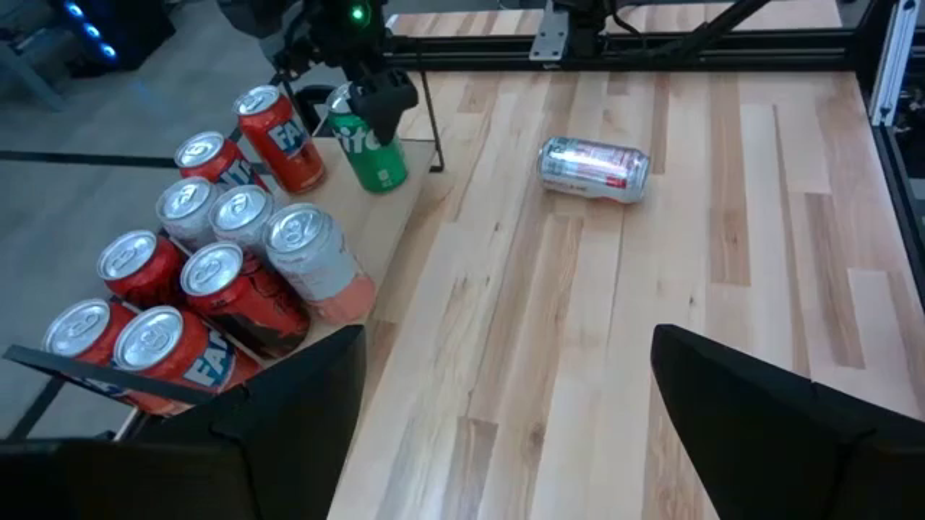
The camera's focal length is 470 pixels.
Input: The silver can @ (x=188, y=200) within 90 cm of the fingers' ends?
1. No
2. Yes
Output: 2
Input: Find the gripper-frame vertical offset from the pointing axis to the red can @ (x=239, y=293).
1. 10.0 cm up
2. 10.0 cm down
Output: 2
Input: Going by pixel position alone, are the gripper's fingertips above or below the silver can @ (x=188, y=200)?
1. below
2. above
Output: 1
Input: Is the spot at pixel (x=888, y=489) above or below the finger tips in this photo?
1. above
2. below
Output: 2
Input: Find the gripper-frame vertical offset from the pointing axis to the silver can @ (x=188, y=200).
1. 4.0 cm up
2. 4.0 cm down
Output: 2
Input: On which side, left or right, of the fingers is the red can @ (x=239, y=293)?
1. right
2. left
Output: 2
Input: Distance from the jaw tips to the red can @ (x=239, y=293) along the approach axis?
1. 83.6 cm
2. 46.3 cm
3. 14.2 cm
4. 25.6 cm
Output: 4
